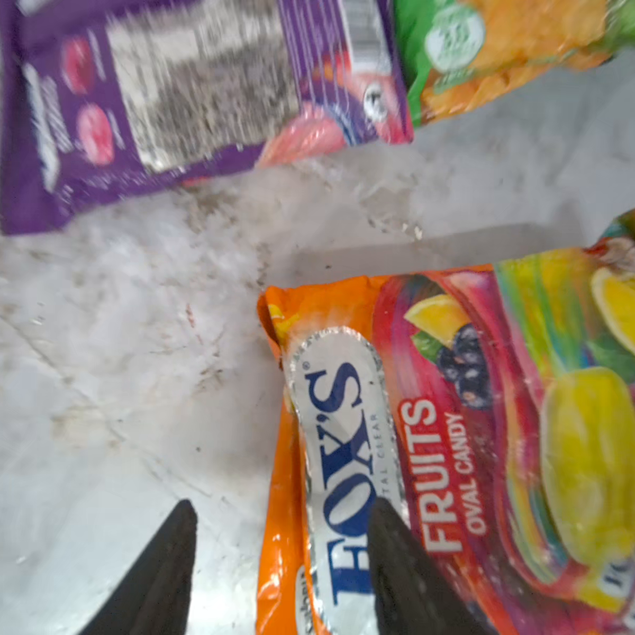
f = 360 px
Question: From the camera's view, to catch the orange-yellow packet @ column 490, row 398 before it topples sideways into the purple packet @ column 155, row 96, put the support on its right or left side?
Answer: Left

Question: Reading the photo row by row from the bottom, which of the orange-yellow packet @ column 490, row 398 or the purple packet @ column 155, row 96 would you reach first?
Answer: The orange-yellow packet

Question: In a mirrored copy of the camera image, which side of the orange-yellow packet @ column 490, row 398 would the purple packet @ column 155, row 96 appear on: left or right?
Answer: Right

